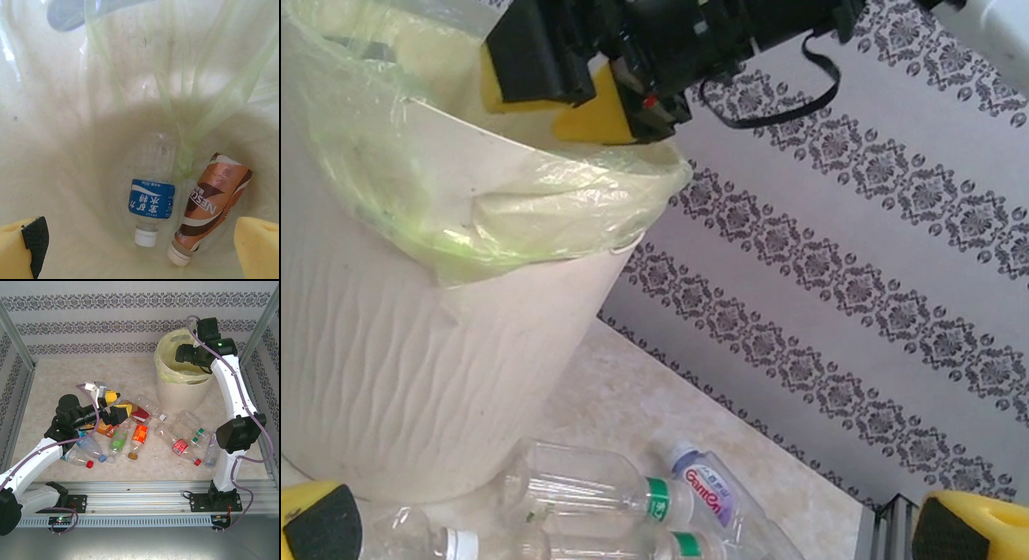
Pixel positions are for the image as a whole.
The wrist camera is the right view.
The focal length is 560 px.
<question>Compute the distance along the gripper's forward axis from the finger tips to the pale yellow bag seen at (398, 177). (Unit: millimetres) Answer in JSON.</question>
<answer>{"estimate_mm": 201}</answer>
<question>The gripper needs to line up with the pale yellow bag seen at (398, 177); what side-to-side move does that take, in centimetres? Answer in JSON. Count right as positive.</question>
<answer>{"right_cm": -11.5}</answer>
